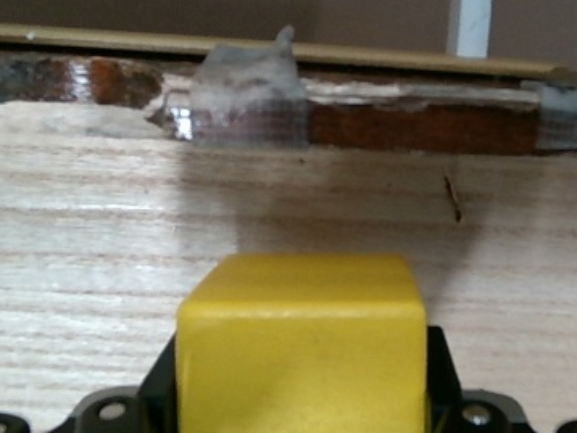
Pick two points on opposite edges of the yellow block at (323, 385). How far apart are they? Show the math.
Physical span ≈ 5.0 cm
Opposite edges: (179, 385), (424, 385)
Span in pixels = 424 − 179 = 245 px
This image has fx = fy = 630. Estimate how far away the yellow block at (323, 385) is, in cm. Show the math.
Depth = focal length × physical span / span in pixels = 630 × 5.0 / 245 = 12.9 cm
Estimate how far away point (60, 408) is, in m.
0.213
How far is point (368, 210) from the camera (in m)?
0.198
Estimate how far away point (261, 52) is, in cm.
12.8
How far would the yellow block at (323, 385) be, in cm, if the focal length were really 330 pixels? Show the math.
Depth = focal length × physical span / span in pixels = 330 × 5.0 / 245 = 6.7 cm
